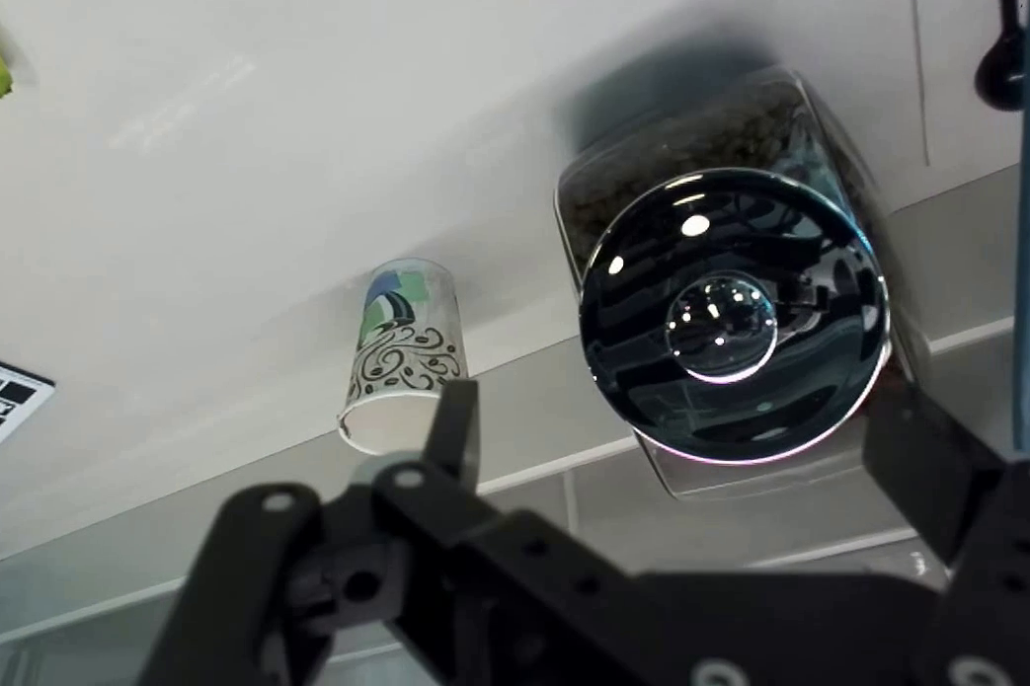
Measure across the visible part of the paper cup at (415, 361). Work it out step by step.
Physical span ≈ 7.3 cm
Opposite edges: (356, 347), (468, 374)
Span in the image = sqrt((468 - 356)^2 + (374 - 347)^2) = 115 px
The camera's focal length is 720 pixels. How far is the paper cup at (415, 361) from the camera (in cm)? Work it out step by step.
Distance from the camera = focal length * physical span / span in the image = 720 * 7.3 / 115 = 45.7 cm
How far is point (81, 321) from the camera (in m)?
0.521
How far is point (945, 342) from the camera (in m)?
0.447
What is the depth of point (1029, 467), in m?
0.118
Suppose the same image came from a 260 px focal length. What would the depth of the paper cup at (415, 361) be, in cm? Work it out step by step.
Distance from the camera = focal length * physical span / span in the image = 260 * 7.3 / 115 = 16.5 cm
